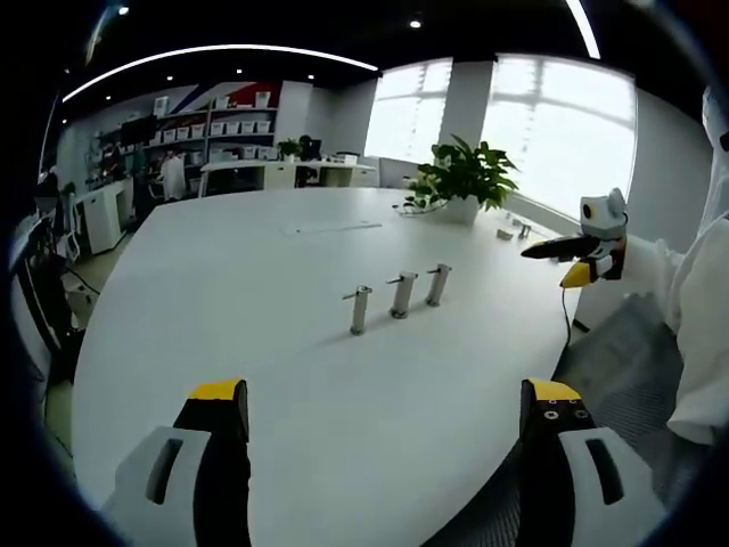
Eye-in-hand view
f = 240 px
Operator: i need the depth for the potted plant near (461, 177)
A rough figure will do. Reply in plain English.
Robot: The potted plant near (461, 177) is at a depth of 0.84 meters.
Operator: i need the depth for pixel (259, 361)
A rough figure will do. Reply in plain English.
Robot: Pixel (259, 361) is at a depth of 0.22 meters.
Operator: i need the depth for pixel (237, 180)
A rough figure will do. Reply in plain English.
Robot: Pixel (237, 180) is at a depth of 3.40 meters.
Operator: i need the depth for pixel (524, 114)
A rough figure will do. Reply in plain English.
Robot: Pixel (524, 114) is at a depth of 1.80 meters.
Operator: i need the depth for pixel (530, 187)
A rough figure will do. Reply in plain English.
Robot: Pixel (530, 187) is at a depth of 2.02 meters.
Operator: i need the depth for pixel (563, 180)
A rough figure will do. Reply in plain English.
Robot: Pixel (563, 180) is at a depth of 1.72 meters.
